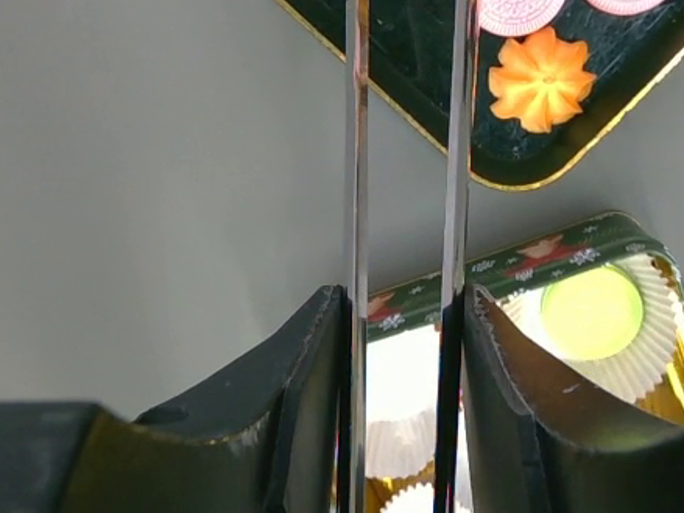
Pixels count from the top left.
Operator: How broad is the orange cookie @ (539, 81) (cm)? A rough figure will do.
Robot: about 4cm
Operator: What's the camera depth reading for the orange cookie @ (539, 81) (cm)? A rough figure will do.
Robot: about 25cm
